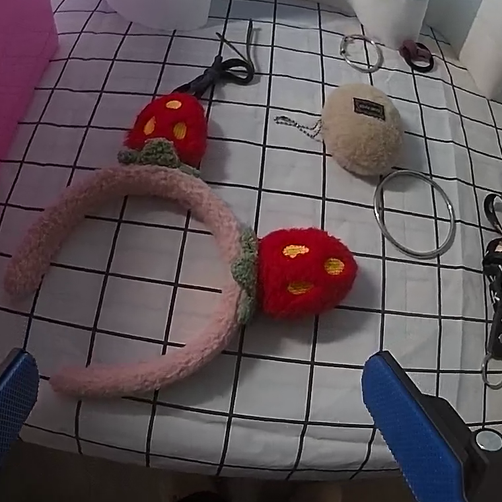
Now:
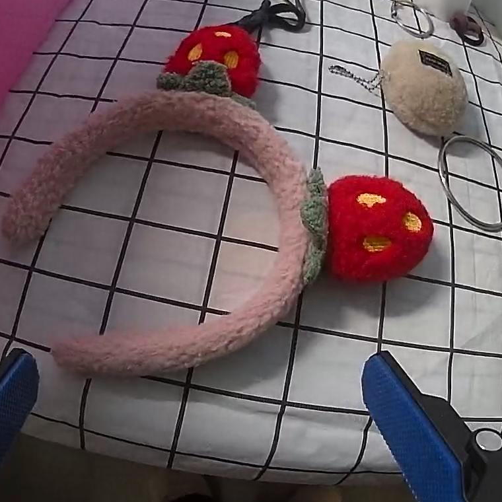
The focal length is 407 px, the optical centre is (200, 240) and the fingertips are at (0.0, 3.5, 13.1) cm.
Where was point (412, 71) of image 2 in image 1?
[345, 121]
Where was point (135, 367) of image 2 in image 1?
[112, 390]
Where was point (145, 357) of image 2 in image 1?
[118, 383]
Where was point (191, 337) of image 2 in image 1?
[152, 367]
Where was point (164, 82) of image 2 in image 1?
[124, 158]
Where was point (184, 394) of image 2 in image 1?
[153, 410]
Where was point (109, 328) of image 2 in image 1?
[93, 361]
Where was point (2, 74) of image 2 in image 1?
out of view
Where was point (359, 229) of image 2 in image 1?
[283, 277]
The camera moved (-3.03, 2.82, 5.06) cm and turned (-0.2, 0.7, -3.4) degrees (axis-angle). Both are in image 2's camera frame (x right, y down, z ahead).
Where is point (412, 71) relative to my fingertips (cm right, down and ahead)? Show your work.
In image 1: (345, 121)
Lens distortion: too large to triangulate
Depth by eye ≈ 21.7 cm
Right of the camera ≈ 13.5 cm
Down from the camera ≈ -10.7 cm
From the fingertips = (right, down, depth) - fingertips = (13.5, -10.7, 21.7) - (0.0, 3.5, 13.1) = (13.5, -14.2, 8.6) cm
Is that point where the fingertips would close? no
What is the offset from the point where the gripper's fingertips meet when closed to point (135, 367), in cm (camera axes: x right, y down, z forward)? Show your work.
In image 1: (112, 390)
Lens distortion: too large to triangulate
Depth by eye ≈ 17.1 cm
Right of the camera ≈ -2.8 cm
Down from the camera ≈ 5.6 cm
From the fingertips = (right, down, depth) - fingertips = (-2.8, 5.6, 17.1) - (0.0, 3.5, 13.1) = (-2.8, 2.1, 4.0) cm
Is that point where the fingertips would close? no
